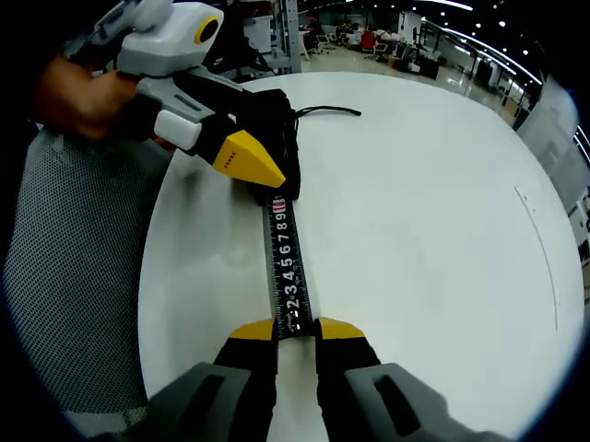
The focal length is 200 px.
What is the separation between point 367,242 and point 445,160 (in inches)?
7.61

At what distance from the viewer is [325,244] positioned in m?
0.156

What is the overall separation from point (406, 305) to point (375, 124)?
245 millimetres

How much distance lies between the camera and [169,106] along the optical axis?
0.280ft

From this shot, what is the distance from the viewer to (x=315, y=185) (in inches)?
7.38

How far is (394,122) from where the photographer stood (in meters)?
0.249

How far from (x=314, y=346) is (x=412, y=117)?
1.214ft

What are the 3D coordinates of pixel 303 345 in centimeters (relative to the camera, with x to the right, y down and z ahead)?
(0.4, 8.1, 11.7)

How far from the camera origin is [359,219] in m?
0.166

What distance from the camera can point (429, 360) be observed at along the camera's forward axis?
10.0 centimetres

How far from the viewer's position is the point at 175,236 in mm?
169

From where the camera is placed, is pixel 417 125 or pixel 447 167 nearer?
pixel 447 167

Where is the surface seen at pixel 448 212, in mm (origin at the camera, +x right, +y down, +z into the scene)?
(163, -17, 165)

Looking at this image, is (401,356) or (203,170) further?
(203,170)

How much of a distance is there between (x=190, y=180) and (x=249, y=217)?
0.345 ft

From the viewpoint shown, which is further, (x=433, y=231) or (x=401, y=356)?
(x=433, y=231)

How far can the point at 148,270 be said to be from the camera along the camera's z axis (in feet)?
0.496
